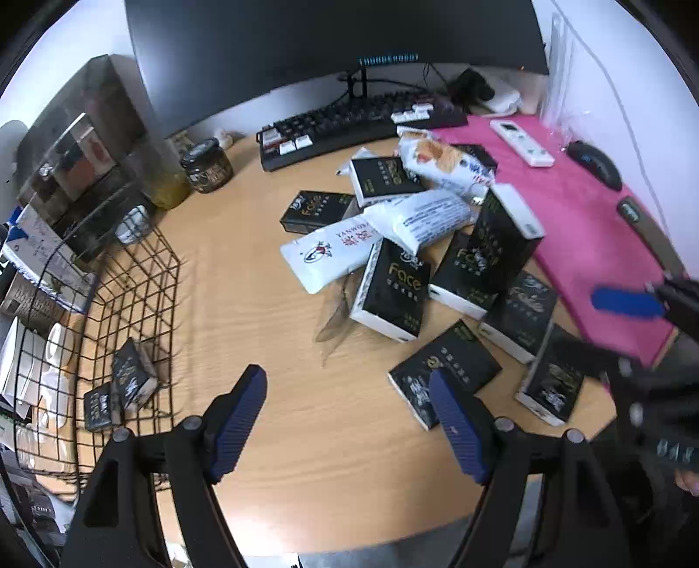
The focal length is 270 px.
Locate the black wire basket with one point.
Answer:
[131, 288]

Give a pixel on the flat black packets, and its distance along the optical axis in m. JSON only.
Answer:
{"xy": [463, 358], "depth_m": 0.157}

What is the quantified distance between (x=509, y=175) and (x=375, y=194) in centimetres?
18.6

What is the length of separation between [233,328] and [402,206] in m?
0.172

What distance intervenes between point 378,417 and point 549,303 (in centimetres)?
15.3

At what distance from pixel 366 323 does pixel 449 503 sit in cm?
13.9

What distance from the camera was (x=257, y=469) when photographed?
0.159 metres

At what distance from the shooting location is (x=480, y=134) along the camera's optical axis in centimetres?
30.7

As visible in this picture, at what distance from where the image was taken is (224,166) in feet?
1.059

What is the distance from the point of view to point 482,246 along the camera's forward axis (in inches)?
6.73

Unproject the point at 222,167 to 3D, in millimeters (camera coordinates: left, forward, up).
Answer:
(177, 320, 184)

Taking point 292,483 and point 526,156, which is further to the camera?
point 526,156

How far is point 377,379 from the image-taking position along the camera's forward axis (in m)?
0.181

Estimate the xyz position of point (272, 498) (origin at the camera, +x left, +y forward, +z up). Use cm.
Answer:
(5.3, 14.7, -14.3)

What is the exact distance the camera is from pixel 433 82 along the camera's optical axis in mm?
381

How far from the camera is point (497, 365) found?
0.150m

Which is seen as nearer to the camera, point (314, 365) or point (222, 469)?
point (222, 469)

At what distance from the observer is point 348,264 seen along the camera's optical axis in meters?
0.198

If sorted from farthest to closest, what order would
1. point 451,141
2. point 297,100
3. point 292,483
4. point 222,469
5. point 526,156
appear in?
point 297,100 > point 451,141 > point 526,156 > point 292,483 > point 222,469
